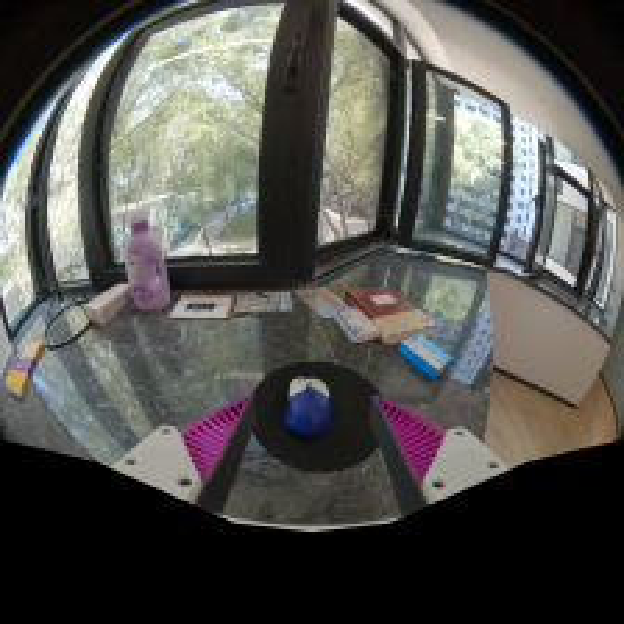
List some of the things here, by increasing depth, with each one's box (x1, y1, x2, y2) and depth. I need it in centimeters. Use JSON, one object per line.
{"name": "blue computer mouse", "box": [284, 376, 332, 437], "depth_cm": 31.4}
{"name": "round black mouse pad", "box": [254, 362, 379, 471], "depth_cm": 31.6}
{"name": "blue box", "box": [398, 334, 454, 379], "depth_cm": 47.0}
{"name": "purple bottle", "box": [125, 206, 170, 312], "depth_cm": 49.5}
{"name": "beige box", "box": [373, 309, 435, 345], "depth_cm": 52.2}
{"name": "white card", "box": [170, 295, 234, 318], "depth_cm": 58.8}
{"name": "dark red box", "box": [345, 287, 415, 320], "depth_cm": 62.0}

